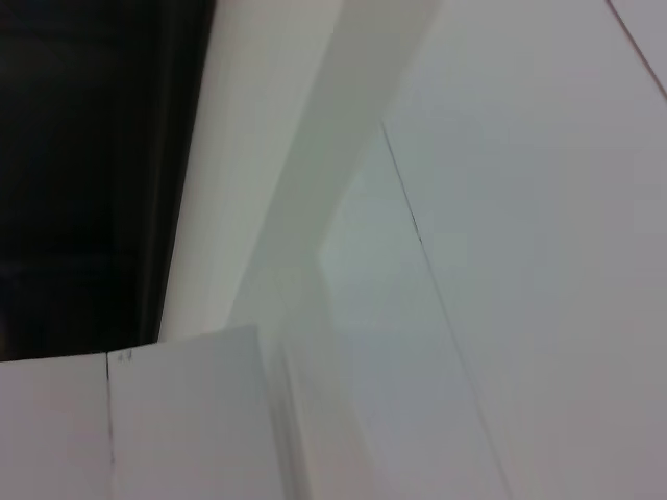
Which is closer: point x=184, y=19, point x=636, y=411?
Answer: Point x=636, y=411.
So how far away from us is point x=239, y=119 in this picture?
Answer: Approx. 1.56 m.
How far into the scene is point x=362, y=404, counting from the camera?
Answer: Approx. 0.95 m.
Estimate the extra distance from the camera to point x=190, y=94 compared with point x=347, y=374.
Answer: Approx. 0.98 m.
